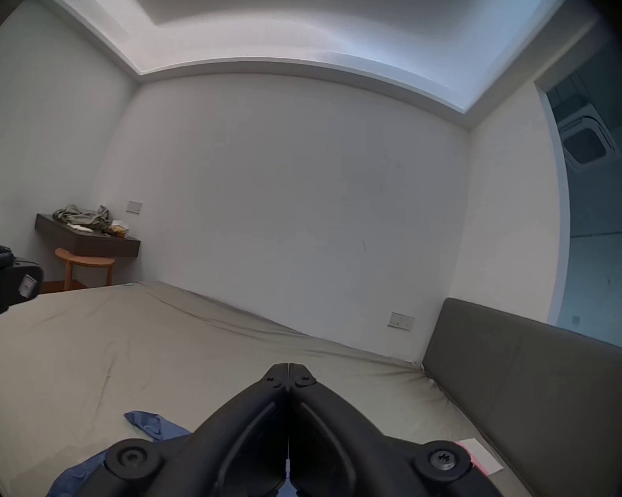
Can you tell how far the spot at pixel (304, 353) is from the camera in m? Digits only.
1.06
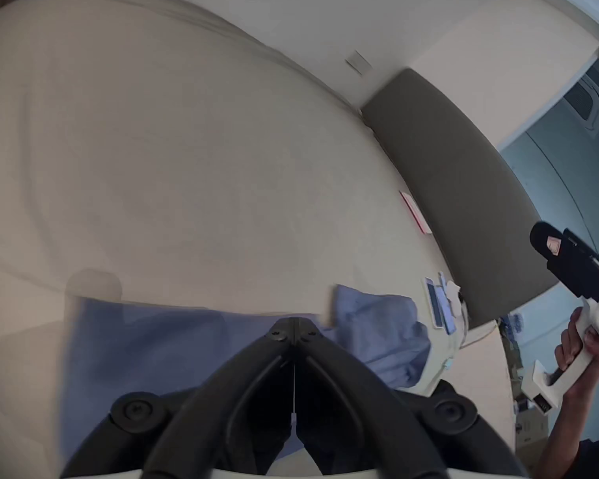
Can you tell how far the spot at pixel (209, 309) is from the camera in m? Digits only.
0.19
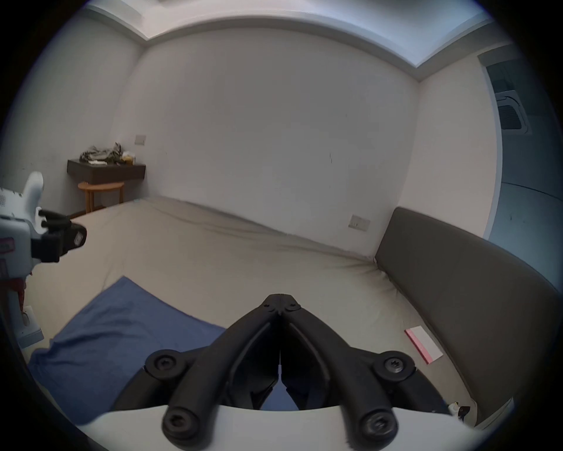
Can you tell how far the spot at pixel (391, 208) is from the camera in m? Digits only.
1.20
